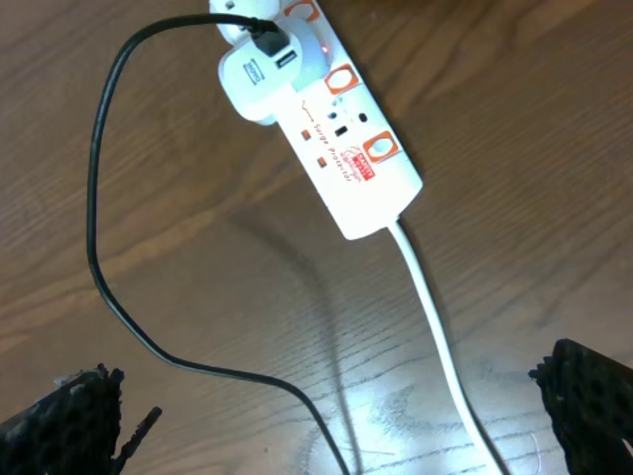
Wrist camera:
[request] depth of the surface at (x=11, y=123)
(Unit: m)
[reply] 0.376 meters
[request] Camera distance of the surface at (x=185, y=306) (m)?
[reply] 0.357 meters
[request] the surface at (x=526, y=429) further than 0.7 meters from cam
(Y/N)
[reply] N
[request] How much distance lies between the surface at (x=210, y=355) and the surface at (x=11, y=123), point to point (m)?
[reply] 0.272 meters
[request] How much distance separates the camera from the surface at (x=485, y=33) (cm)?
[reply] 29.5 centimeters
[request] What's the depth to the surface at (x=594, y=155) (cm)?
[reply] 28.6 centimeters
